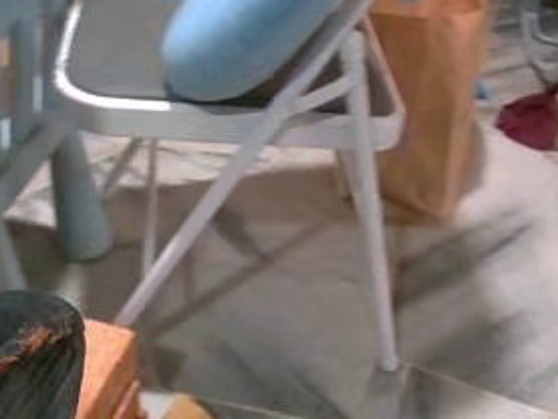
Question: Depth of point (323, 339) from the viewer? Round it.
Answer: 1.15 metres

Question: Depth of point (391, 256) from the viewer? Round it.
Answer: 1.30 metres

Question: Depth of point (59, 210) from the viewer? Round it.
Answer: 1.20 metres

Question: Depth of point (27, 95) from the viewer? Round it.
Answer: 0.96 metres

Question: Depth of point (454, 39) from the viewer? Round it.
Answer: 1.21 metres

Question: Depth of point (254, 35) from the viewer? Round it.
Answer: 0.75 metres

